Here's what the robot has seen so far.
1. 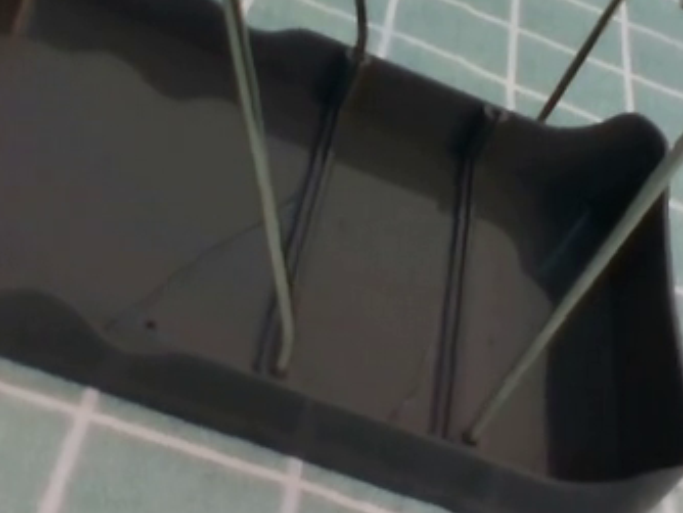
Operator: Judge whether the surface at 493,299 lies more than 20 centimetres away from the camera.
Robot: Yep
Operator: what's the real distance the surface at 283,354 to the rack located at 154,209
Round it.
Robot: About 5 centimetres, straight-line.
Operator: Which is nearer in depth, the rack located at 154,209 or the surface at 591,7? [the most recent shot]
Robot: The rack located at 154,209.
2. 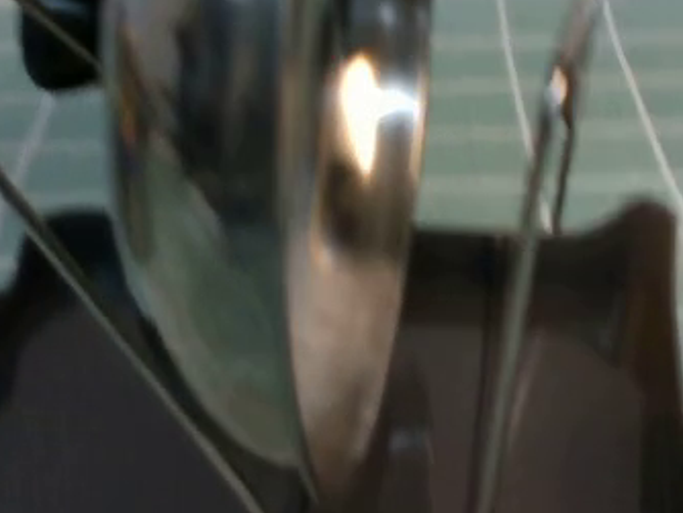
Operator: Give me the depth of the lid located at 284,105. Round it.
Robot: Close to 18 centimetres.
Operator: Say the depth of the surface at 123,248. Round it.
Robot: 20 centimetres.
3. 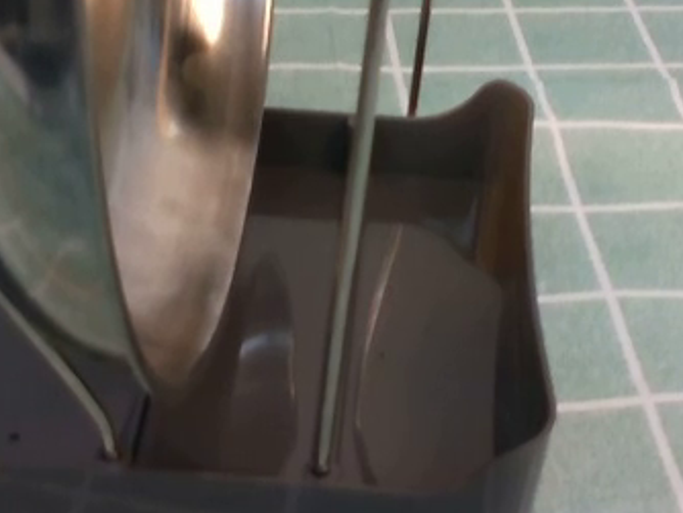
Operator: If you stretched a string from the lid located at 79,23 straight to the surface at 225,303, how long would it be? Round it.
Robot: Just about 19 centimetres.
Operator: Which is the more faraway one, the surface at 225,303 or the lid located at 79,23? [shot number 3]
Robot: Farther: the surface at 225,303
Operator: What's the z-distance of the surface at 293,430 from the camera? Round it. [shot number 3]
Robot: Close to 32 centimetres.
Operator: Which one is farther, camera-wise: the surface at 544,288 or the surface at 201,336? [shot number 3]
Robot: The surface at 544,288 is further.
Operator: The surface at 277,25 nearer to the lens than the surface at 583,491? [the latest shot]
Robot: Nope
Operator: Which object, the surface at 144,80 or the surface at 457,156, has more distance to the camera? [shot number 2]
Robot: The surface at 457,156 is more distant.
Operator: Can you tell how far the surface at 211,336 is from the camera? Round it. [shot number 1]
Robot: Its depth is about 31 centimetres.
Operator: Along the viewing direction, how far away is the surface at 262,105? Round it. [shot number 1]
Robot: It's 38 centimetres away.
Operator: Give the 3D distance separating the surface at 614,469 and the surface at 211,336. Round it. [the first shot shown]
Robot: Best guess: 11 centimetres.
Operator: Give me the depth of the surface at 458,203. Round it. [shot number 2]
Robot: The camera is 44 centimetres from the surface at 458,203.
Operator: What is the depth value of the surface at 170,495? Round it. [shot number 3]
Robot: That's 28 centimetres.
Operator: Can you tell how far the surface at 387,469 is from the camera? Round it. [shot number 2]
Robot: Roughly 34 centimetres from the viewpoint.
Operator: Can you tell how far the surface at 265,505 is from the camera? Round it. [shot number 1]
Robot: The surface at 265,505 sits about 28 centimetres away.
